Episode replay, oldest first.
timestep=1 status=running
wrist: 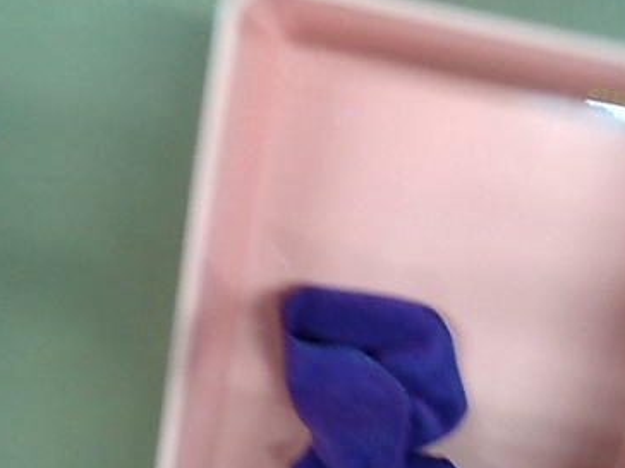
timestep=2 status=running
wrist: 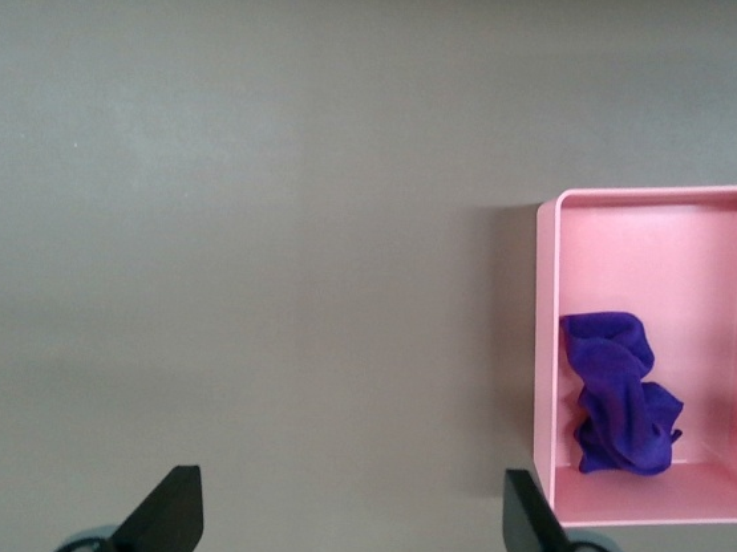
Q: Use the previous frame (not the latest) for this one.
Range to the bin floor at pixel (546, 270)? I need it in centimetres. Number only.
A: 33.2
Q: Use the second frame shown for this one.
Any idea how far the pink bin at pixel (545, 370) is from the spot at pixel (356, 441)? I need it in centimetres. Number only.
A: 22.7
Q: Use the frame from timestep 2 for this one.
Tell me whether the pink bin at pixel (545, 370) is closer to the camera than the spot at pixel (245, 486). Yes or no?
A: Yes
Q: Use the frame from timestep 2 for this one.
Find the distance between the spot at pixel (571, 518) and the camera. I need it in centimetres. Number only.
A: 48.1
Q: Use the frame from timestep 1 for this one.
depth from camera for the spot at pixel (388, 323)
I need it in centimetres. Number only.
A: 32.8
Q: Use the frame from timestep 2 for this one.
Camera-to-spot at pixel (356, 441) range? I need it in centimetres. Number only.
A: 58.4
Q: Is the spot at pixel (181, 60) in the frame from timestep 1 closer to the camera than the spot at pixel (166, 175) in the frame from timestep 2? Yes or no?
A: Yes
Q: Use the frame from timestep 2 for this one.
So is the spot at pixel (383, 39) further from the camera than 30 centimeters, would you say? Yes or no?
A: Yes
